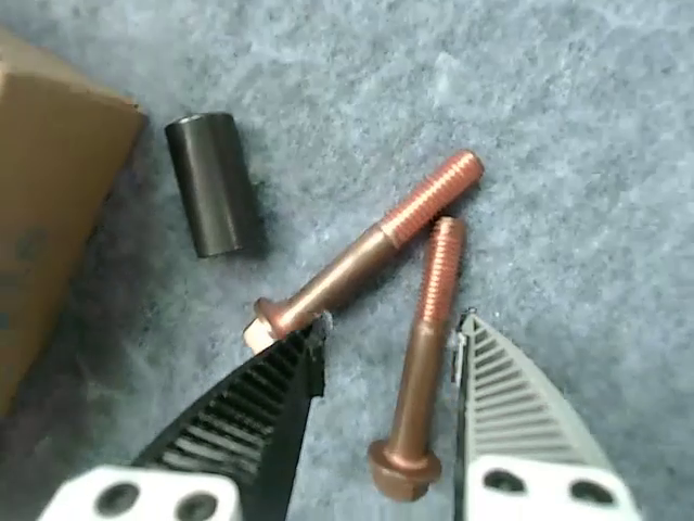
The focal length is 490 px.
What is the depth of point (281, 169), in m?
0.134
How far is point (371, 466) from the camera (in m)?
0.134
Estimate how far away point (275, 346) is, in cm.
11.5
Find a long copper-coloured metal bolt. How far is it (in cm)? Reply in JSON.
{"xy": [418, 370], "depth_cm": 13.0}
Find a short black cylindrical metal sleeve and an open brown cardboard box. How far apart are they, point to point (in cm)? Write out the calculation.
Short black cylindrical metal sleeve: pixel (211, 186), depth: about 12.2 cm
Open brown cardboard box: pixel (45, 197), depth: about 11.2 cm
Difference in the image plane: about 3.6 cm
Depth difference = 12.2 - 11.2 = 1.0 cm
Total distance = sqrt(difference in the image plane^2 + depth difference^2) = sqrt(3.6^2 + 1.0^2) = 3.7 cm
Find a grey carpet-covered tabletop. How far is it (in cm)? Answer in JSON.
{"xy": [563, 130], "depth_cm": 12.6}
